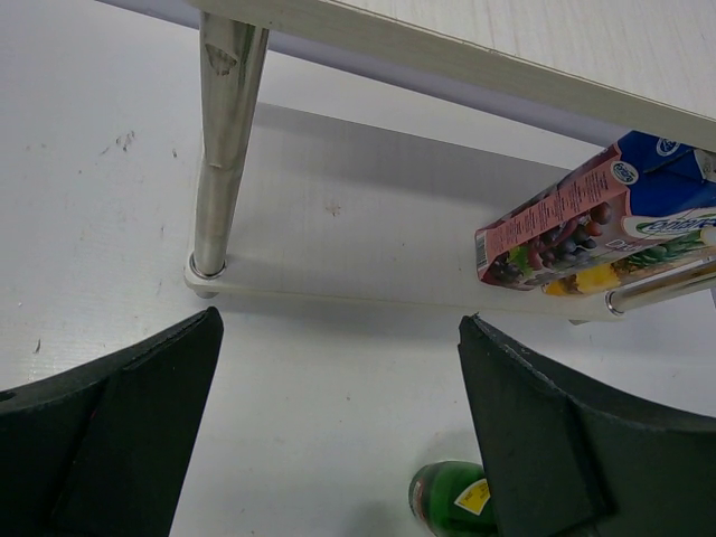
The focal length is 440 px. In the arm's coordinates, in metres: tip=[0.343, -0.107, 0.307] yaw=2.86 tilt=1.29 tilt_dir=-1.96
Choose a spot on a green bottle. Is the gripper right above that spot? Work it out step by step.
Green bottle: at (449, 495)
Where the gripper would land: (239, 403)
Gap right in the picture ≈ 0.168 m
Gap up in the picture ≈ -0.073 m
Picture right, in the arm's axes = (cos(yaw), sin(yaw)) = (cos(2.86), sin(2.86)) = (-0.961, 0.278)
Picture up, in the arm's axes = (-sin(yaw), cos(yaw)) = (-0.278, -0.961)
Move = gap right × picture right + gap up × picture up = 0.168 × (-0.961, 0.278) + (-0.073) × (-0.278, -0.961) = (-0.141, 0.117) m
Goal = tip + move = (0.343, -0.107) + (-0.141, 0.117) = (0.202, 0.010) m
Length of the move = √((-0.141)² + 0.117²) = 0.183 m
Lined up (within 0.02 m)? 0.183 ≥ 0.02, so no
